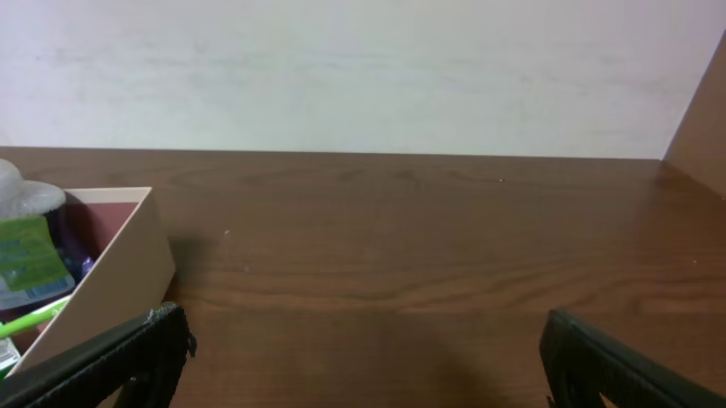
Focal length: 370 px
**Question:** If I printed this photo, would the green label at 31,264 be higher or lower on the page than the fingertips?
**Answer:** higher

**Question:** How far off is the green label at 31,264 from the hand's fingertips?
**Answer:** 0.315m

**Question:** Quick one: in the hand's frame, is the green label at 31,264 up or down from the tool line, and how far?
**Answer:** 0.090m down

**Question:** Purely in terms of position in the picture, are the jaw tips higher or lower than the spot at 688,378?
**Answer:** higher

